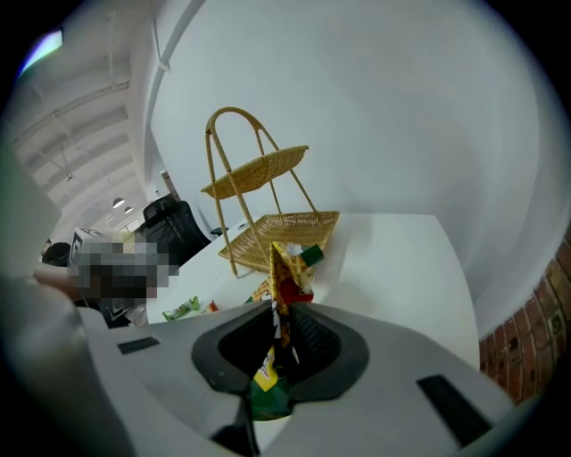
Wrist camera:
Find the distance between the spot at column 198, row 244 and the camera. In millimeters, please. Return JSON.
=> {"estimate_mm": 1162}
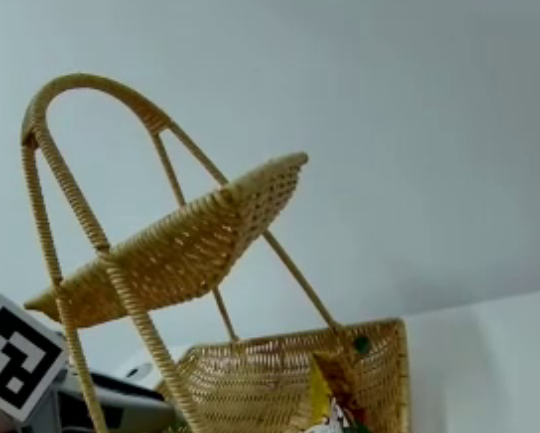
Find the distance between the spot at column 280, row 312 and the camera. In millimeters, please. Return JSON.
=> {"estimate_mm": 491}
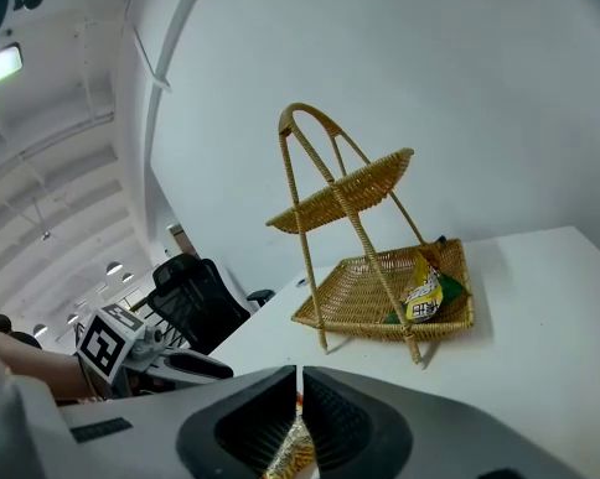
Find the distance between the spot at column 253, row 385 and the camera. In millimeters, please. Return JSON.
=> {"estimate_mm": 67}
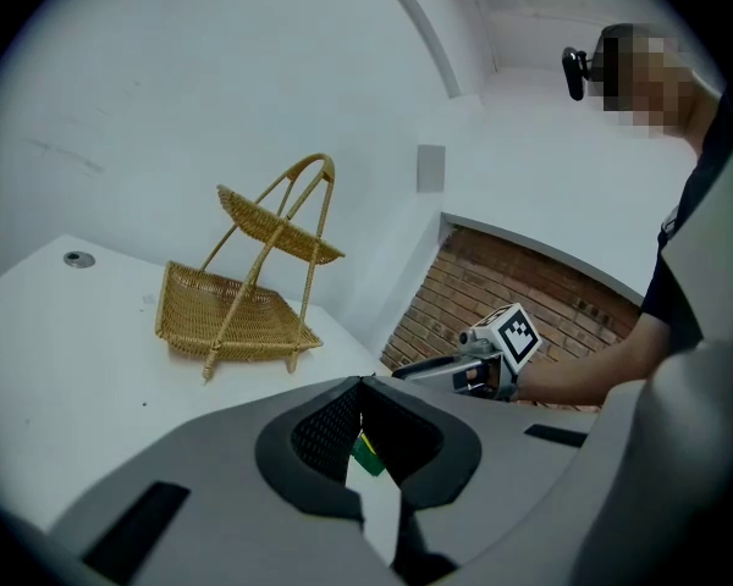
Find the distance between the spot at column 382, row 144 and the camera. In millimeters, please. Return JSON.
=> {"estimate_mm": 607}
